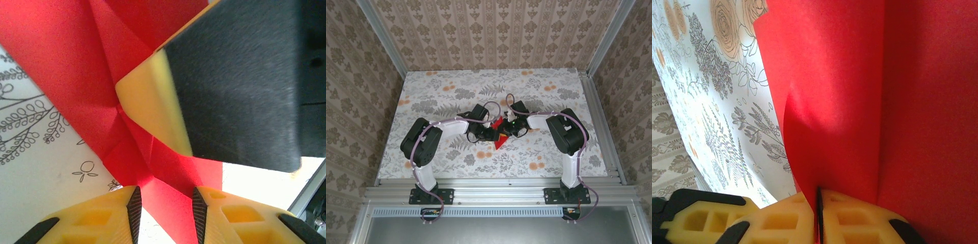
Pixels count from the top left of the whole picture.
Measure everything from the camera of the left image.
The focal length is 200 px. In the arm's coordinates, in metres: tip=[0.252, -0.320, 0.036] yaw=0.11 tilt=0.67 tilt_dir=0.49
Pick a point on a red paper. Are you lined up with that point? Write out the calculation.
Red paper: pixel (76, 66)
Going straight down, the gripper lands at: (147, 179)
Offset right in the image: about -0.031 m
Offset up in the image: about 0.060 m
Image right, in the arm's axes = (cos(yaw), sin(yaw)) = (cos(0.11), sin(0.11)) = (0.994, 0.110)
Image up, in the arm's axes = (-sin(yaw), cos(yaw)) = (-0.110, 0.994)
Move = offset right * image right + offset up * image up = -0.031 * (0.994, 0.110) + 0.060 * (-0.110, 0.994) = (-0.037, 0.056) m
Target = tip + move = (0.252, -0.320) + (-0.037, 0.056) = (0.215, -0.264) m
Distance to move = sqrt((-0.037)^2 + 0.056^2) = 0.067 m
Lined up (within 0.02 m)? 0.067 >= 0.02, so no
